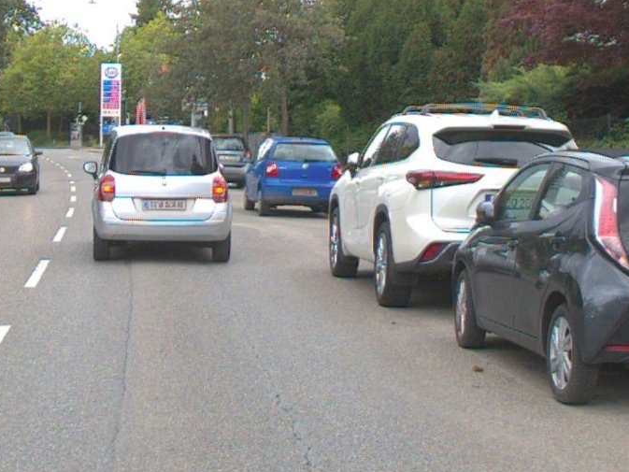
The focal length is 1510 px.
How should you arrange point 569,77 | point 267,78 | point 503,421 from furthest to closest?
1. point 267,78
2. point 569,77
3. point 503,421

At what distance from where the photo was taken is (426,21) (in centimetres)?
4443

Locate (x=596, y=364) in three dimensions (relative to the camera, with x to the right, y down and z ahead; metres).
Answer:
(1.62, 0.70, 8.92)

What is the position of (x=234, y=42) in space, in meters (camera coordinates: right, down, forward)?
(-2.87, -6.62, 53.89)

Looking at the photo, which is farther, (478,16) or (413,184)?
(478,16)

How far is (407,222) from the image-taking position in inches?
528

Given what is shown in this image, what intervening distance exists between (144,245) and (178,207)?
1.83 ft

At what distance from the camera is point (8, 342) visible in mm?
11212

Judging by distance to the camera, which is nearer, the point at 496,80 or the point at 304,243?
the point at 304,243

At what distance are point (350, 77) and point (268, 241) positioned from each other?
91.8ft

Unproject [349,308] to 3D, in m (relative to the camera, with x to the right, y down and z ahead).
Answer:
(0.31, 0.62, 13.79)

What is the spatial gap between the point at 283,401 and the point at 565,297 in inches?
74.1

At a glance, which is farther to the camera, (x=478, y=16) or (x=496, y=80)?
(x=478, y=16)

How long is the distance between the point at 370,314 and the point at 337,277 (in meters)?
3.61

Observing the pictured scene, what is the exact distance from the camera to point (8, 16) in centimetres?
6346

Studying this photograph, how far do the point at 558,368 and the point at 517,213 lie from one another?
4.97ft

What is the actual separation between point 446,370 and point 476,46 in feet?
112

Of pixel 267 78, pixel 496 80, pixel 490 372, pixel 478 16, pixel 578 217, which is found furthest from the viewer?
pixel 267 78

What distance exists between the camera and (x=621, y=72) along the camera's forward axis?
31.3 m

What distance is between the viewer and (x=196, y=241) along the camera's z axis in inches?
672

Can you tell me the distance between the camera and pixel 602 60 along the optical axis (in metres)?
28.0

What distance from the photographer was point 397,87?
147ft

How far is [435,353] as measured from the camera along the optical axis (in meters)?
11.1
